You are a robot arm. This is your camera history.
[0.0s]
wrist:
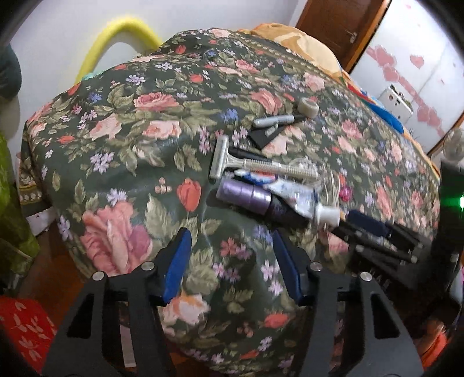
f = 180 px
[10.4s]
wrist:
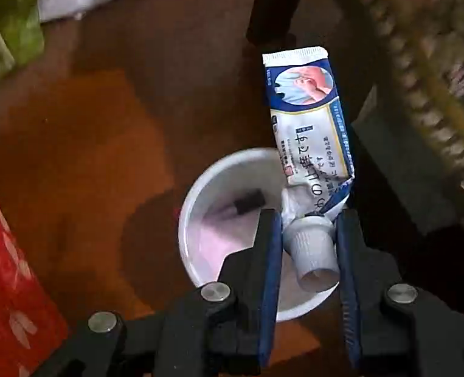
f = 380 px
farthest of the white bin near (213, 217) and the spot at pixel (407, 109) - The white bin near (213, 217).
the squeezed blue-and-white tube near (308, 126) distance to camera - 134mm.
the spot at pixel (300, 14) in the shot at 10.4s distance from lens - 659mm.
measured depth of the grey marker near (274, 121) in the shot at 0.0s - 223mm.
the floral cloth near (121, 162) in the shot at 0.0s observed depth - 115mm.
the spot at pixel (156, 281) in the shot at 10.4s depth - 556mm.
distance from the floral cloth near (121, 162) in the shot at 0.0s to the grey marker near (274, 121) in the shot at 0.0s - 189mm.
